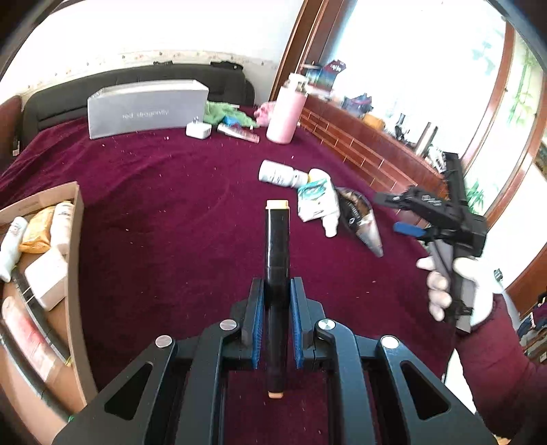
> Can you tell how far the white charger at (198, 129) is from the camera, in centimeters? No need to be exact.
about 39 cm
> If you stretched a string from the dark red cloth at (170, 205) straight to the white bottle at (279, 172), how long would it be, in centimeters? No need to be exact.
about 17 cm
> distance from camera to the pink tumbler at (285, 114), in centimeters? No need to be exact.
about 44 cm
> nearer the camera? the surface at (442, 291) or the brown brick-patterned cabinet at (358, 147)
the surface at (442, 291)
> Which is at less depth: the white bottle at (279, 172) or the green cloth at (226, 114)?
the white bottle
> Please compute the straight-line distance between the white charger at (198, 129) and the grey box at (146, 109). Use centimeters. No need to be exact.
about 14 cm
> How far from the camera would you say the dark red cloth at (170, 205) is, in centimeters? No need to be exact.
about 25 cm
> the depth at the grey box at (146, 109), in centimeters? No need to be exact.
about 33 cm
